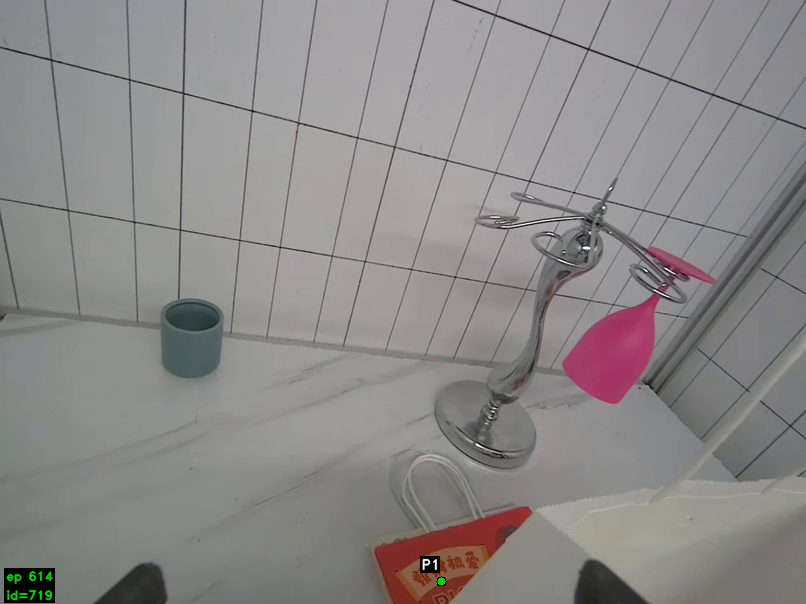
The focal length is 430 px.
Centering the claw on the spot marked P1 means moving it 0.08 meters right and 0.29 meters down.
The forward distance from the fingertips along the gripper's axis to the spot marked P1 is 0.21 meters.
